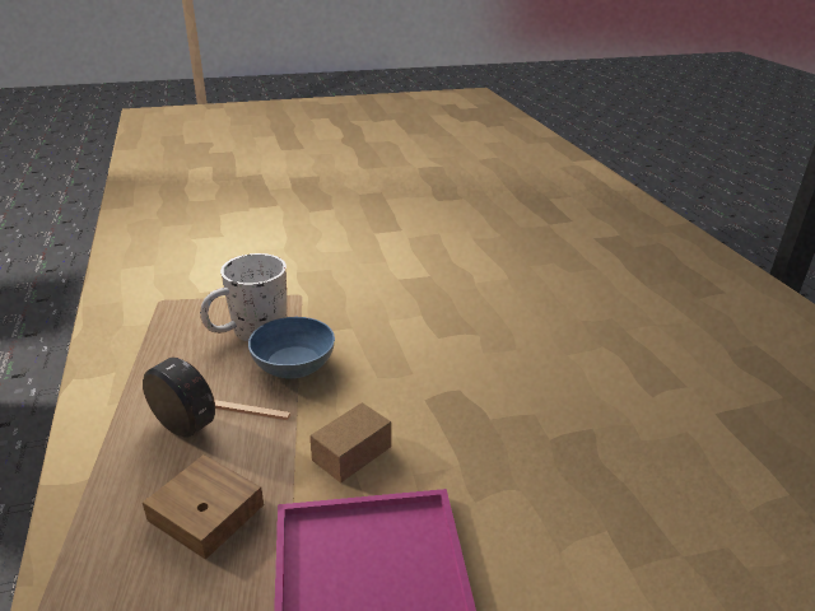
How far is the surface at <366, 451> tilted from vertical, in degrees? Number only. 0
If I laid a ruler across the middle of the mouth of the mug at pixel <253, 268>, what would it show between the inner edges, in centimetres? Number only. 7.7
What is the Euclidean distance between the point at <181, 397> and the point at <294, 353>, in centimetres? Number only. 19.6
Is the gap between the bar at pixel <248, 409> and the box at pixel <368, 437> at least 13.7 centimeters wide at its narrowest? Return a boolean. False
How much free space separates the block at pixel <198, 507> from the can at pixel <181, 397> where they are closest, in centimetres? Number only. 3.8
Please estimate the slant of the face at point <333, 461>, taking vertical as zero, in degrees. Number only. 1
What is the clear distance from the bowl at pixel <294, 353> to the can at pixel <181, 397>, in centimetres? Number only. 8.5
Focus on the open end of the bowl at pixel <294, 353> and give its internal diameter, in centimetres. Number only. 10.1
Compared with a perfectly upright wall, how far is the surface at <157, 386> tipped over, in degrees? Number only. 0
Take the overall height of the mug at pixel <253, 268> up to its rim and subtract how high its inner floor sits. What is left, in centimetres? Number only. 9.1
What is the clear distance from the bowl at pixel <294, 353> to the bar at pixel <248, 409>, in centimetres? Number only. 4.5
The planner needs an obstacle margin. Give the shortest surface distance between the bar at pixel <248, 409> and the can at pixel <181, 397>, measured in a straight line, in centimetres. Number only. 1.3
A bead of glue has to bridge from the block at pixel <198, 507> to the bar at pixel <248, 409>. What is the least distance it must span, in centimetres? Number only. 9.4
